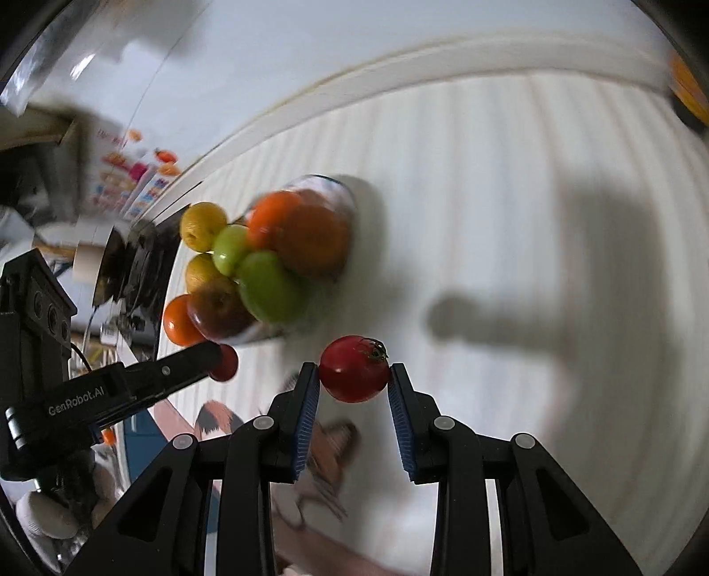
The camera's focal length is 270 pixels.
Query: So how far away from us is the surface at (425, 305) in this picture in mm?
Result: 189
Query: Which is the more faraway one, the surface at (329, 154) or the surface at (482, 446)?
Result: surface at (329, 154)
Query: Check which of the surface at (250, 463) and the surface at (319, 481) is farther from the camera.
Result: surface at (319, 481)
